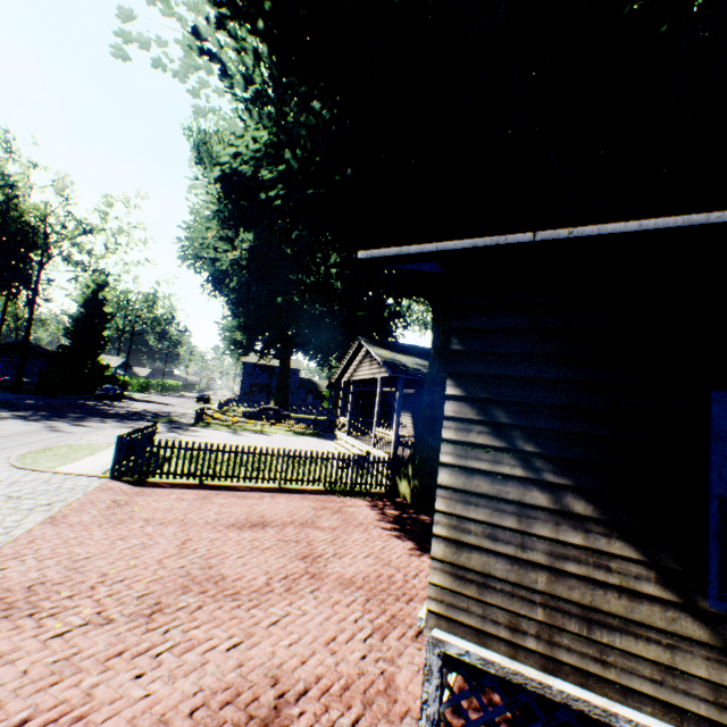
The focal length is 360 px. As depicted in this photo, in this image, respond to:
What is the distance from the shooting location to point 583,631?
299 centimetres

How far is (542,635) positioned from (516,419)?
1.83 m

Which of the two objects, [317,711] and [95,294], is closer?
[317,711]

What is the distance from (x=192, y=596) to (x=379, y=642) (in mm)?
2825

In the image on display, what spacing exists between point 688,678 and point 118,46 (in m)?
13.4

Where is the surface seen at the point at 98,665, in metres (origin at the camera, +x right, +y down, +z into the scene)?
(-2.88, 3.27, 3.94)

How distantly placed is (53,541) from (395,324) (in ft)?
137

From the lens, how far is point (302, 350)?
2131 inches

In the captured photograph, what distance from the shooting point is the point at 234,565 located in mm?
6523

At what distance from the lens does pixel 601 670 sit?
9.51 ft

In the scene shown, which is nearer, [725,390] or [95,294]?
[725,390]

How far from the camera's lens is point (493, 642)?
328 cm

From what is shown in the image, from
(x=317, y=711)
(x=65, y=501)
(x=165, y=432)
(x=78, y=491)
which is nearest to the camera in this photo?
(x=317, y=711)

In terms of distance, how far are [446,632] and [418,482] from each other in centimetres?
847

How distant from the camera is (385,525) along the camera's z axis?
31.7 feet

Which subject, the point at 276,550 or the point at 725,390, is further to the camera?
the point at 276,550

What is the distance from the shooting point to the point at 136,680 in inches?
149

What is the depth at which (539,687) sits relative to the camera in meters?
2.98

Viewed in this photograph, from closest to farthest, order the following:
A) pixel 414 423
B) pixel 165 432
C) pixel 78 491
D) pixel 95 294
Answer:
pixel 78 491 < pixel 165 432 < pixel 414 423 < pixel 95 294

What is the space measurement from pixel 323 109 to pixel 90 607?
10.7m

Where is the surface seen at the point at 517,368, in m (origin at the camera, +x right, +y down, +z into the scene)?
(1.49, 0.05, 3.53)

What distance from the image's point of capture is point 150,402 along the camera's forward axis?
46594mm

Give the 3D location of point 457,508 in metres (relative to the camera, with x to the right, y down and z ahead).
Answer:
(0.93, 1.43, 3.59)
